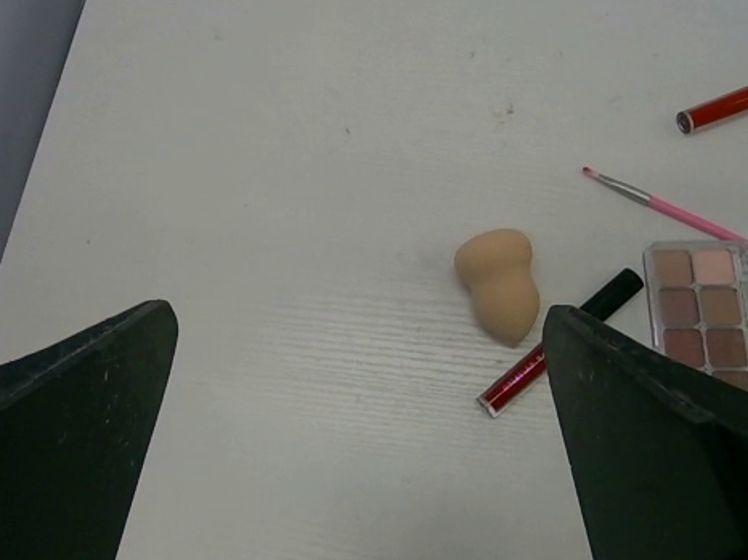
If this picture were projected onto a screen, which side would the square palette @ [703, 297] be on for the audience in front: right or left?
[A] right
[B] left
A
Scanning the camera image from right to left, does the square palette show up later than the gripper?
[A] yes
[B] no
B
